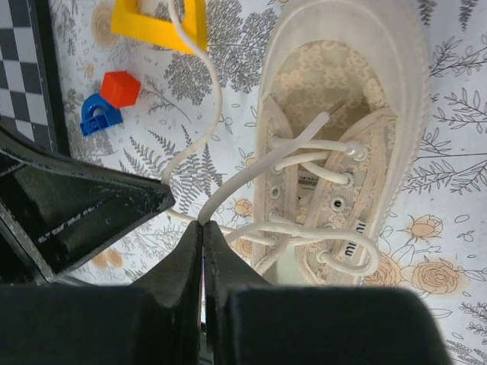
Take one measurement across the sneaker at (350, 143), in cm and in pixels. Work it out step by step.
Actual size ~ 9.4 cm
Opposite edges: (257, 126), (414, 156)
Size in the image = sqrt((414 - 257)**2 + (156 - 126)**2) = 160 px
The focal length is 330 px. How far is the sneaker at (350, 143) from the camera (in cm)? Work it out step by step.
Depth = focal length * actual size / size in the image = 330 * 9.4 / 160 = 19.4 cm
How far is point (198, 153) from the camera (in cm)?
31.1
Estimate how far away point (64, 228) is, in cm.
18.4
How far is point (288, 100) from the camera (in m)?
0.203
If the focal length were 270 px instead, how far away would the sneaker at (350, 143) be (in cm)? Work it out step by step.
Depth = focal length * actual size / size in the image = 270 * 9.4 / 160 = 15.9 cm
